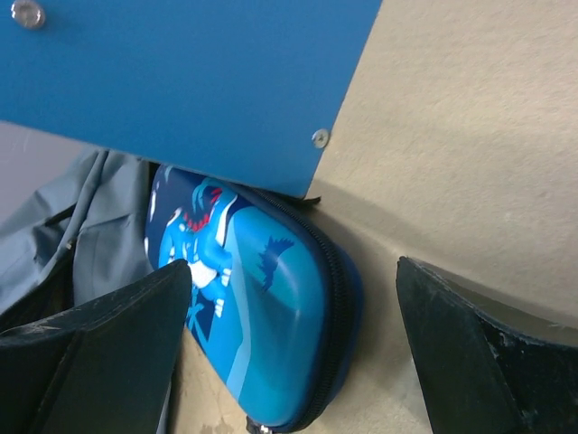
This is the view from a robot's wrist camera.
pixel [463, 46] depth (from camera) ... 146 mm
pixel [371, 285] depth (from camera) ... 163 mm
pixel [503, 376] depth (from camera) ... 72 mm
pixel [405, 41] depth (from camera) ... 169 mm
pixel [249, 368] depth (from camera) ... 154 mm
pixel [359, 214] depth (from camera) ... 174 mm
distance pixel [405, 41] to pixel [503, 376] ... 154 mm
